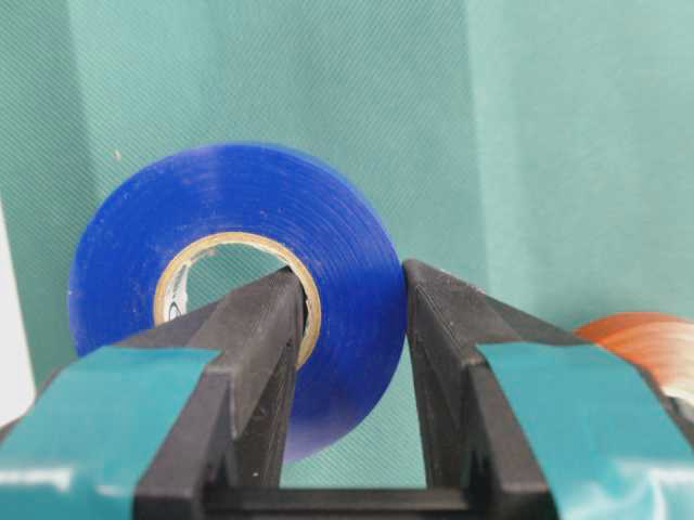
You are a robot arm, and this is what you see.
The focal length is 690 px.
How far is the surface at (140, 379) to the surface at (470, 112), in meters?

Best guess: 0.155 meters.

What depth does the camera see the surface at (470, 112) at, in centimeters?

21.1 centimeters, roughly.

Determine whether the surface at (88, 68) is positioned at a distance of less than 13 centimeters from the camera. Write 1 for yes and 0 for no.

0

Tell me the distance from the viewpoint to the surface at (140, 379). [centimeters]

It's roughly 8.1 centimeters from the lens.

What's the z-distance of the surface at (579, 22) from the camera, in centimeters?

Its depth is about 20.8 centimeters.

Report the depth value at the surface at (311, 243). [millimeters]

Somewhere near 137 millimeters.

